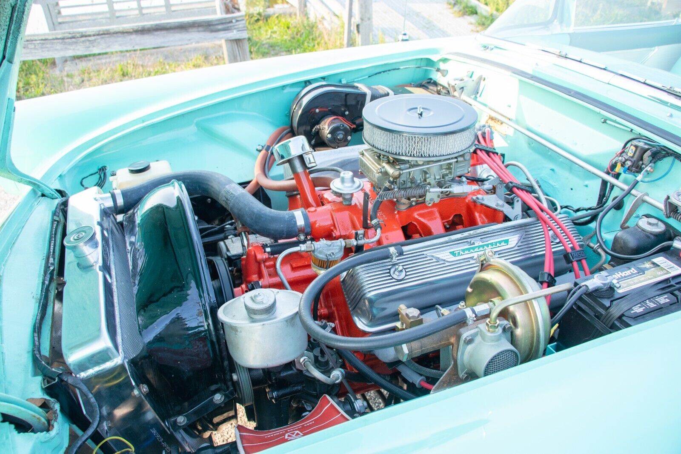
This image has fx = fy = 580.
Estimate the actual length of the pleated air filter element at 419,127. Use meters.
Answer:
0.22
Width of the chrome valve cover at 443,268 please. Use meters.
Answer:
0.14
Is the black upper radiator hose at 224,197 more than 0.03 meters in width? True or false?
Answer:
True
